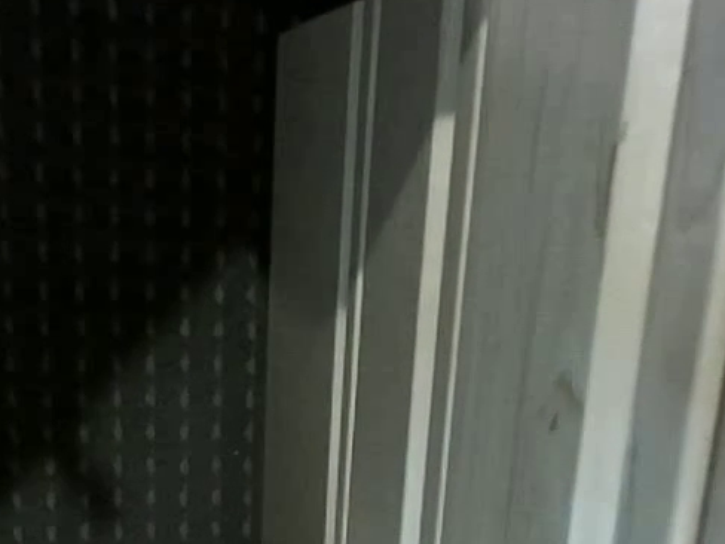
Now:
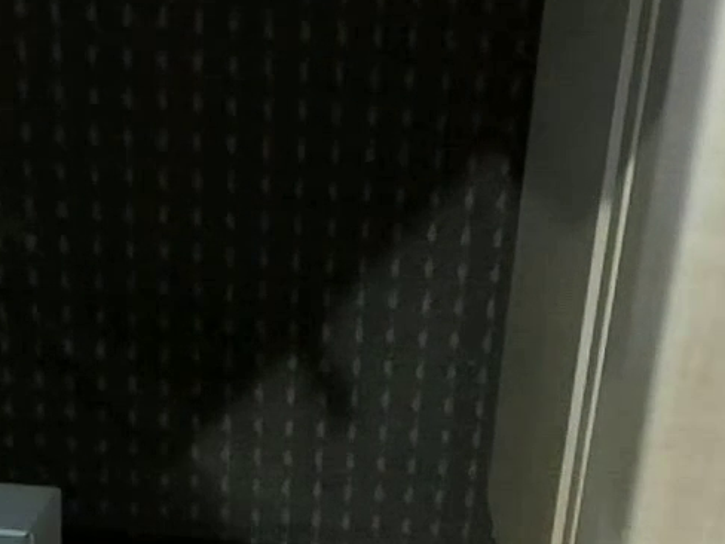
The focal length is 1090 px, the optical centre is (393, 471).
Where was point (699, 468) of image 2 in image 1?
moved
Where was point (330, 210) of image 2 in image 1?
[78, 310]
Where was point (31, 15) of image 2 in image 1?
out of view
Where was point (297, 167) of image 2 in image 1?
[40, 268]
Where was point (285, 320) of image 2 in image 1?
[40, 423]
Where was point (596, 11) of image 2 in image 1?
[319, 123]
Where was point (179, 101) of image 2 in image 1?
out of view
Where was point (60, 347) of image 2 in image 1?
out of view
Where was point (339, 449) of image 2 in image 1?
out of view
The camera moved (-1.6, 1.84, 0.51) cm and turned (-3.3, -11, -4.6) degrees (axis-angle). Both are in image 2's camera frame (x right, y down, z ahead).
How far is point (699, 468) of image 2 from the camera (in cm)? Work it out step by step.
Same point in image 1: it moved, so can't triangulate
Depth ≈ 15.1 cm
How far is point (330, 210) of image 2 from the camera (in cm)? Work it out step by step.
Same point in image 1: (78, 310)
Lens distortion: small
Corrected for the turn = (78, 310) rotated by (3.3, 11, 4.6) degrees = (309, 236)
Shift in y = 236 - 210 = 26 px
Pixels from centre = 236 - 471 = -235 px
Depth = (focal length * move down - pixels from centre * move ahead) / shift = (1090 * 1.84 - (-235) * 0.51) / 26 = (2005.6 - (-119.85)) / 26 = 2125.45 / 26 = 81.7 cm
